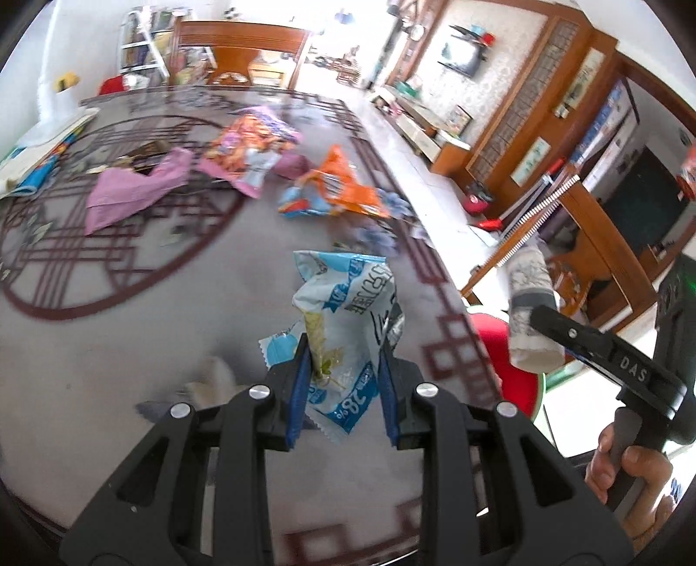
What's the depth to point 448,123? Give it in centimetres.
256.7
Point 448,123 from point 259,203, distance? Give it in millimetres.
3078
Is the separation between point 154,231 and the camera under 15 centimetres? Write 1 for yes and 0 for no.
0
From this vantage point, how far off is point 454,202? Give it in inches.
86.2
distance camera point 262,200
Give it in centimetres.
29.3
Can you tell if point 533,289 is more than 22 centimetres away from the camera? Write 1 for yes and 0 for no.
0
